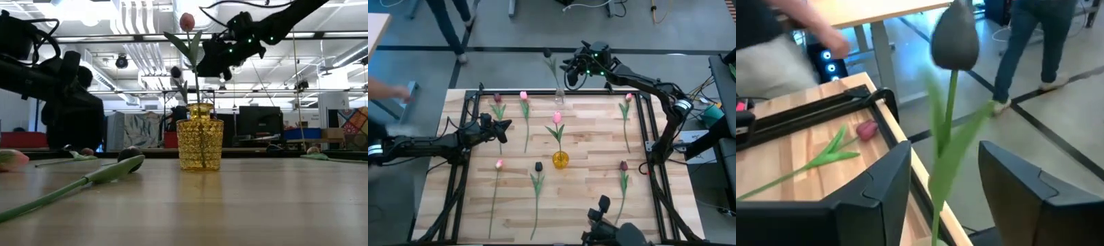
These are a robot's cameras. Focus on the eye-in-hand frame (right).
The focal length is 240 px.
Prompt: How far is the stem located at (944, 136) from where the fingertips are in cm?
Response: Something like 6.8cm.

